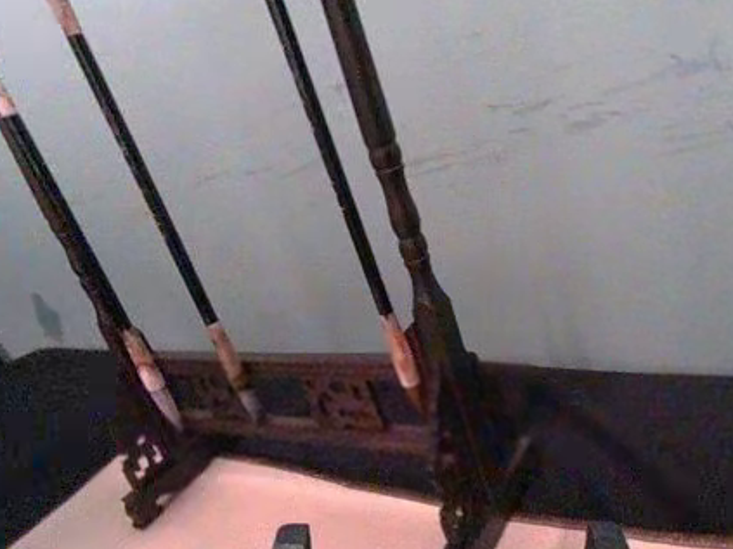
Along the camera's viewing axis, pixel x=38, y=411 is 75.2 cm out.
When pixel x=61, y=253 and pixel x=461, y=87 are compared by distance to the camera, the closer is pixel x=461, y=87.
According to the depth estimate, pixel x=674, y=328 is 41.1 cm from the camera.
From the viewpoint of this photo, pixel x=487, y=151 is 43.0 cm away.
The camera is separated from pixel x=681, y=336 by 41.0 cm.
